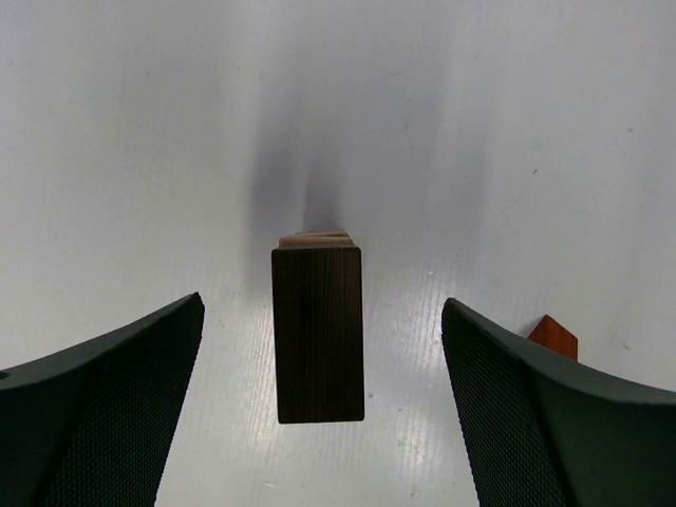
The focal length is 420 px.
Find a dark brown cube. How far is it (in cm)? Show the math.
Pixel: (318, 333)
Endpoints: (274, 329), (363, 326)
Size in pixels = √((363 - 274)² + (329 - 326)²) = 89 px
Actual size ≈ 2.9 cm
Distance = focal length × actual size / size in pixels = 420 × 2.9 / 89 = 13.7 cm
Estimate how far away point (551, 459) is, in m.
0.072
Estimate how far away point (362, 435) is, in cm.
28.1
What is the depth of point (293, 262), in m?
0.136
